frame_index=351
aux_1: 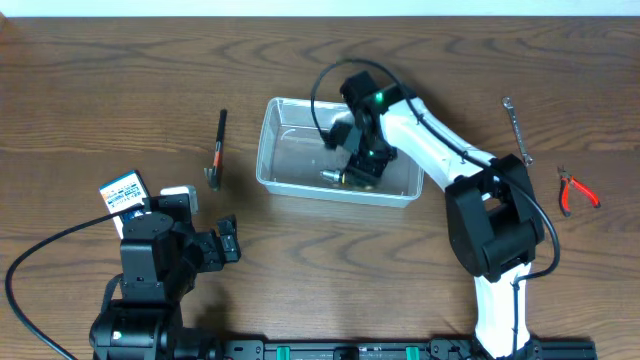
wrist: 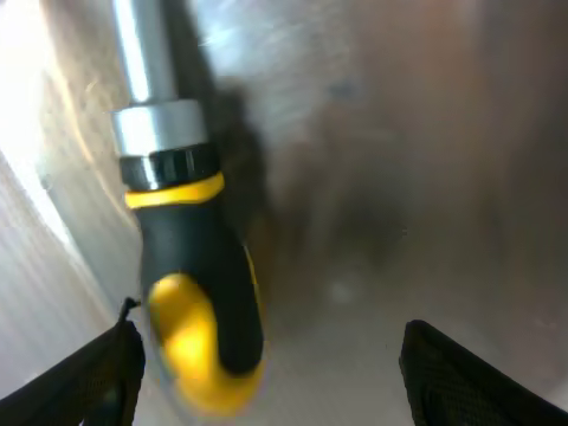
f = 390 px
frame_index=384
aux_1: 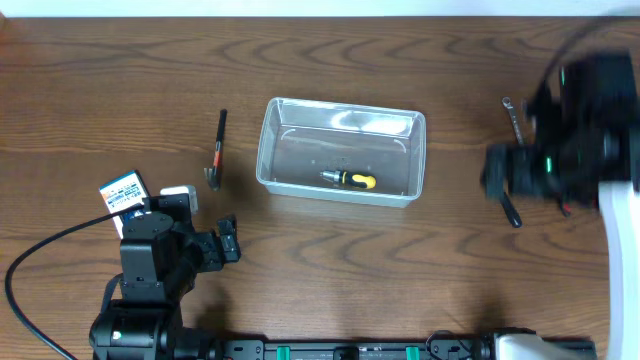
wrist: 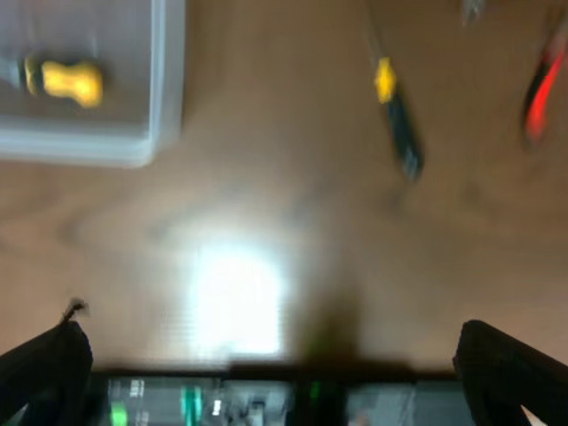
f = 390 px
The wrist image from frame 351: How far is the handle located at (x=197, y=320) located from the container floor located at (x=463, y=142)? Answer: 8.4cm
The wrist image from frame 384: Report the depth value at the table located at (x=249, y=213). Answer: 37.8cm
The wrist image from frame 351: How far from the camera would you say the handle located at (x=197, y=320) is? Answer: 9.2cm
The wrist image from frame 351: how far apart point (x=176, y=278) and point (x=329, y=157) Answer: 5.3cm
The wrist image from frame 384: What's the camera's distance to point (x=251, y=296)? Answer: 39.9cm
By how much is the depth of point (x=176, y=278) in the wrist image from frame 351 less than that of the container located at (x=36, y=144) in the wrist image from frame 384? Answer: 28.0cm
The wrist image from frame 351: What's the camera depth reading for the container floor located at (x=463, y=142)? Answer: 10.6cm
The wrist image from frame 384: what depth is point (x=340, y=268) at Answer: 38.7cm
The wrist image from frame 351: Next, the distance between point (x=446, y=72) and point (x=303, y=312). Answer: 8.3cm
